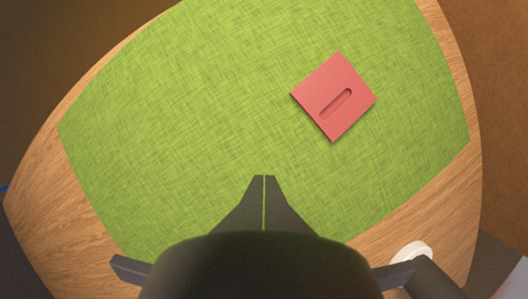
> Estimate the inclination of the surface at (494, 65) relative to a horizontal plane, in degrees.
~90 degrees
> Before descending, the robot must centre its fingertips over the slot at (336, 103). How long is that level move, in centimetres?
~9.5 cm
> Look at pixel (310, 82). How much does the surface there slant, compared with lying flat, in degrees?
~0 degrees
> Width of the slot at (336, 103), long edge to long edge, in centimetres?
~1.0 cm
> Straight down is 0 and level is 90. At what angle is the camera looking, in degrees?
~9 degrees
